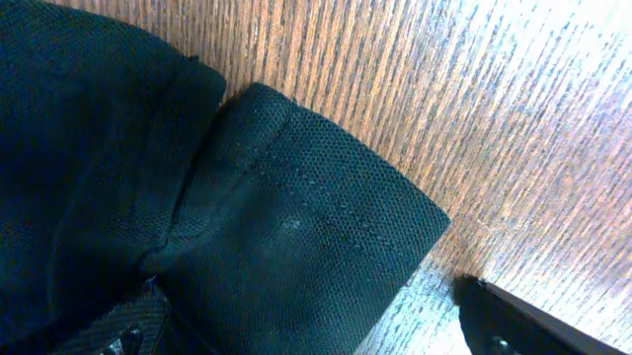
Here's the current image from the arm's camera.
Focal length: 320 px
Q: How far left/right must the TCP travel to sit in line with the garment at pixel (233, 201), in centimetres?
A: 2.0 cm left.
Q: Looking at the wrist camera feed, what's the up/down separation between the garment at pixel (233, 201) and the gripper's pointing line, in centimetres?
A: 3.1 cm up.
